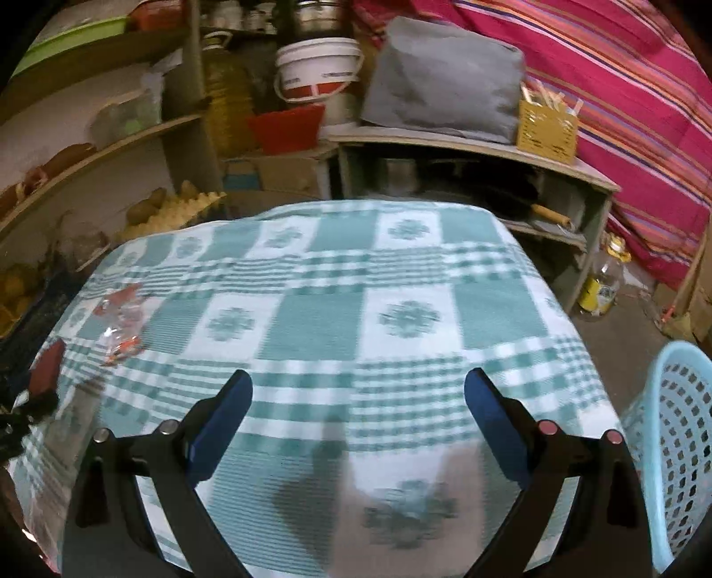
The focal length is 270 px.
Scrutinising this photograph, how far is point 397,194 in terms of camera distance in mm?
782

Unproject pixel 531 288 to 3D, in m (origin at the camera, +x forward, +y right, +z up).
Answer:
(0.231, 0.171, 0.003)

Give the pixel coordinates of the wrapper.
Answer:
[120, 320]

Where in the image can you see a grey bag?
[441, 76]

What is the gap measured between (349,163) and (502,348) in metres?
0.667

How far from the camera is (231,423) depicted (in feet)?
0.280

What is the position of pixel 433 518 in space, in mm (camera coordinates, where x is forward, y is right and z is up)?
(105, 41, -121)

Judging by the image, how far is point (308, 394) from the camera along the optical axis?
175mm

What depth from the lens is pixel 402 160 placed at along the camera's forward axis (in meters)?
0.714

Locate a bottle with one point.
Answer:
(603, 285)

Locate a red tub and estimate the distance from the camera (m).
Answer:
(287, 127), 0.623 m

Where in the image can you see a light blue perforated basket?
(681,436)

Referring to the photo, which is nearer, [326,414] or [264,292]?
[326,414]

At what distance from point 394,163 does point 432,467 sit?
762 millimetres

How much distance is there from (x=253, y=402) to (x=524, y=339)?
21.2 cm

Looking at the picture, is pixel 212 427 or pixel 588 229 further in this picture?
pixel 588 229

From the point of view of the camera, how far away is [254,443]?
146 millimetres

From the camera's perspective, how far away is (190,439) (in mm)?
61

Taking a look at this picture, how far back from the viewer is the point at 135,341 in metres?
0.217

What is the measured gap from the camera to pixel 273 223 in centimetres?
36.3

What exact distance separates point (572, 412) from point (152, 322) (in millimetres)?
392

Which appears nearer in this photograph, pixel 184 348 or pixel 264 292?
pixel 184 348
